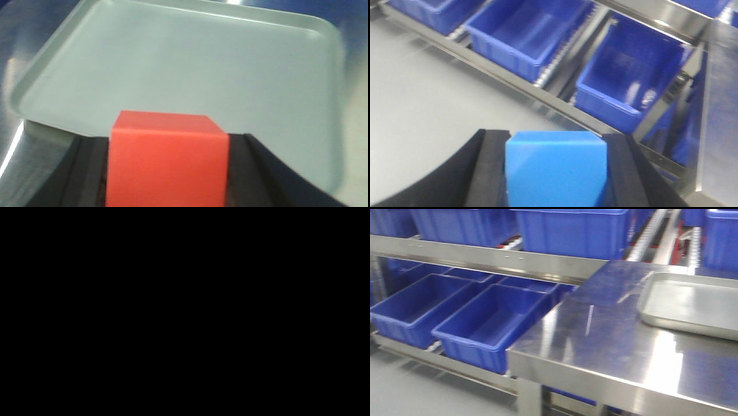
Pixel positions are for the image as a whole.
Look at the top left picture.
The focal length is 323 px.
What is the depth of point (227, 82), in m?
0.35
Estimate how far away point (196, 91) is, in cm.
34.7
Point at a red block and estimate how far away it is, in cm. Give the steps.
Location: (166, 175)
Edge pixels: (107, 173), (227, 179)
Apparent size = √((227 − 107)² + (179 − 173)²) = 120 px
Actual size ≈ 3.4 cm
Distance from the camera = focal length × actual size / apparent size = 323 × 3.4 / 120 = 9.2 cm
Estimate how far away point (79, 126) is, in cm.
32.7
